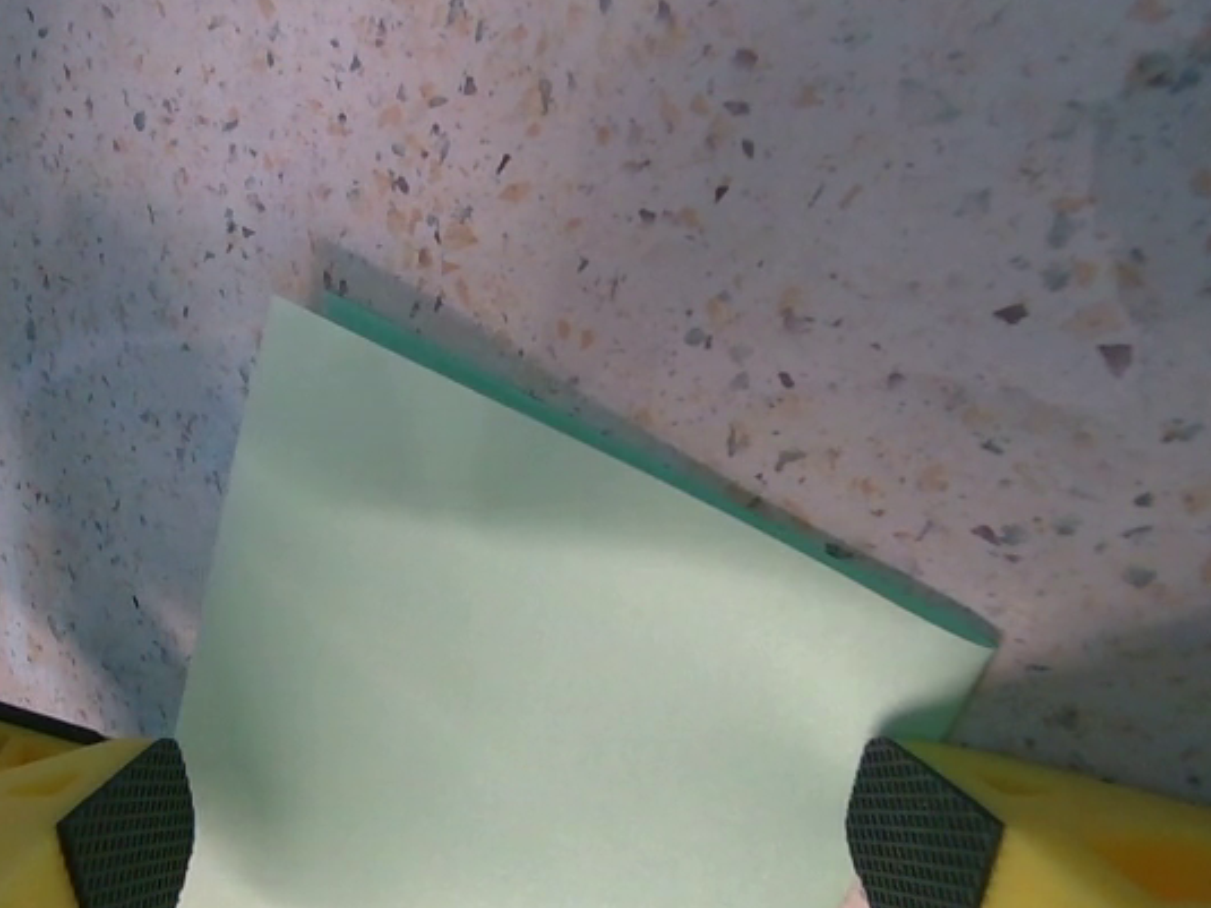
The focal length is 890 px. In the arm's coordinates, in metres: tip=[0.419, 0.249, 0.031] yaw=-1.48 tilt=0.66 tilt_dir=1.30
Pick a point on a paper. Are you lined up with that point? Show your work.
Paper: at (526, 721)
Where the gripper would land if lowered vertically: (624, 699)
Gap right in the picture ≈ -0.015 m
Gap up in the picture ≈ -0.008 m
Picture right, in the arm's axes = (cos(yaw), sin(yaw)) = (cos(-1.48), sin(-1.48)) = (0.091, -0.996)
Picture up, in the arm's axes = (-sin(yaw), cos(yaw)) = (0.996, 0.091)
Move = gap right · picture right + gap up · picture up = -0.015 · (0.091, -0.996) + (-0.008) · (0.996, 0.091) = (-0.009, 0.014) m
Goal = tip + move = (0.419, 0.249) + (-0.009, 0.014) = (0.410, 0.263) m
Length of the move = √((-0.009)² + 0.014²) = 0.017 m
Lined up (within 0.02 m)? 0.017 < 0.02, so yes
